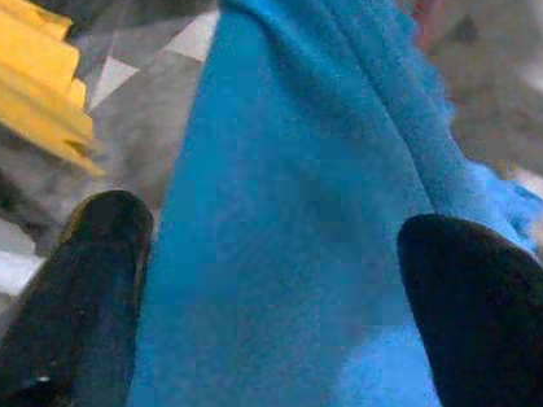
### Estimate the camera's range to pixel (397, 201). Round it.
Approximately 13cm

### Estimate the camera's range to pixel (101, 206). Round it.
Approximately 9cm

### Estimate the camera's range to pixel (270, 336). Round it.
Approximately 10cm

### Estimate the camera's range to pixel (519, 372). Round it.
Approximately 7cm

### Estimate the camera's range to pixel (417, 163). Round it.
Approximately 13cm

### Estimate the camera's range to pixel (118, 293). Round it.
Approximately 7cm

